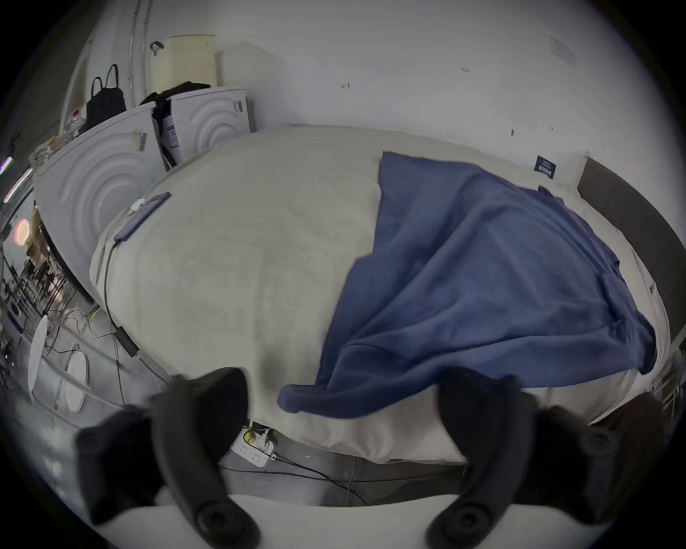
[request] Point (199, 190) and point (200, 272): distance? Give it in centimeters. Round it.
[reply] 27 centimeters
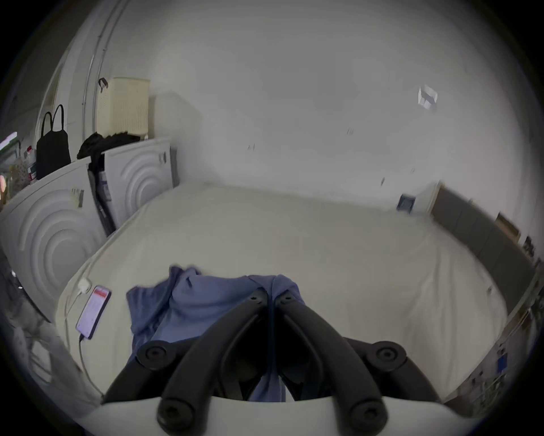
[request] Point (164, 127) and point (345, 199): distance? Give it in centimeters. Round it.
[reply] 151 centimeters
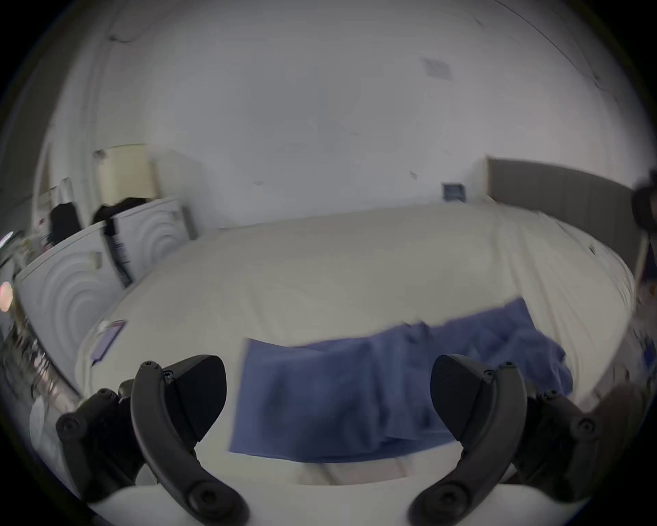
[request] Point (284, 296) and point (362, 271): distance? Give it in centimeters. Round it.
[reply] 18 centimeters
